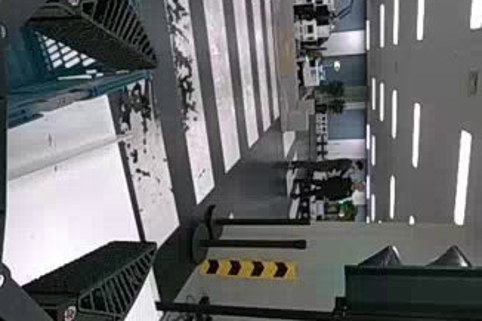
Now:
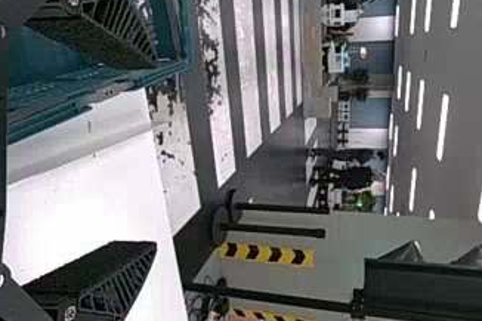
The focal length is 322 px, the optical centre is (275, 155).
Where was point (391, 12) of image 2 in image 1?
[361, 27]
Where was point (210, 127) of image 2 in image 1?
[187, 144]
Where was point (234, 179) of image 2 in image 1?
[213, 195]
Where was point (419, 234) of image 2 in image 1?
[398, 239]
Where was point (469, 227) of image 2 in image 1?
[445, 229]
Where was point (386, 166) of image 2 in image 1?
[366, 175]
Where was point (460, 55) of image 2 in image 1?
[428, 65]
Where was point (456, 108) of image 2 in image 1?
[427, 115]
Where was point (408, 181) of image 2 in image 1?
[388, 189]
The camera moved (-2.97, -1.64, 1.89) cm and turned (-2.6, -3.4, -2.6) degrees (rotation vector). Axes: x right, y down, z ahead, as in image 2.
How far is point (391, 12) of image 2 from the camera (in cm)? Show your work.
In image 1: (361, 27)
Lens distortion: small
With the camera's turn undone = (361, 27) rotated by (2.6, 3.4, 2.6) degrees = (390, 12)
Disparity in x = 390 − 391 = -1 px, too small to triangulate
Estimated depth ≈ 1210.4 cm
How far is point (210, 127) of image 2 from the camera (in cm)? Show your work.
In image 1: (187, 144)
Lens distortion: small
With the camera's turn undone = (187, 144) rotated by (2.6, 3.4, 2.6) degrees = (208, 126)
Disparity in x = 208 − 210 = -2 px, too small to triangulate
Estimated depth ≈ 248.1 cm
